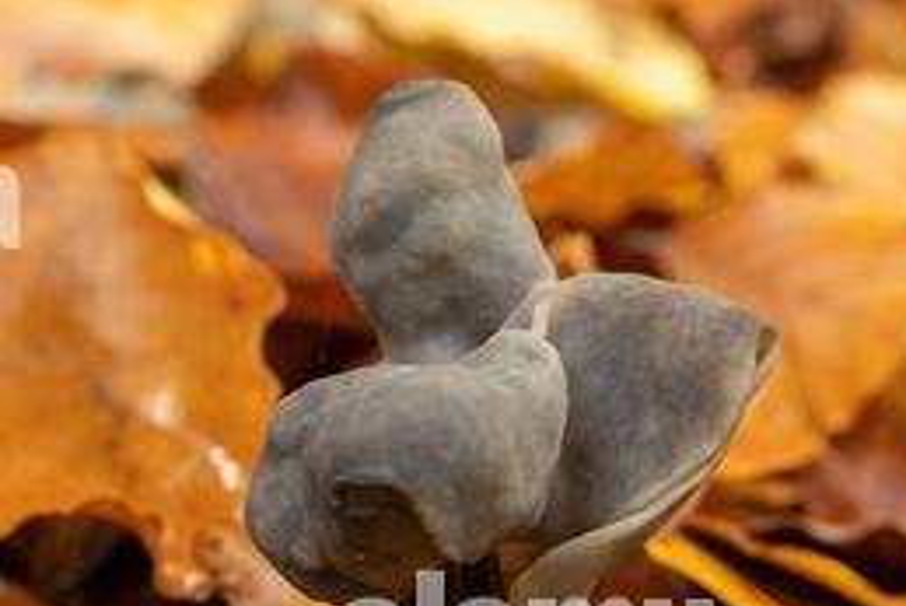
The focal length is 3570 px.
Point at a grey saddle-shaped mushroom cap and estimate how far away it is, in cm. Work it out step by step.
Position in the image: (634, 411)
Endpoints: (564, 593), (683, 288)
Apparent span = √((683 - 564)² + (593 - 288)²) = 327 px
True span ≈ 2.1 cm
Distance from the camera = focal length × true span / apparent span = 3570 × 2.1 / 327 = 22.9 cm
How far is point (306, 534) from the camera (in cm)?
22.1
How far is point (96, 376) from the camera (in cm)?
29.1
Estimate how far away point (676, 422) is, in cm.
22.9
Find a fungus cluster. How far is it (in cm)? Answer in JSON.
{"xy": [533, 502], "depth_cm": 22.0}
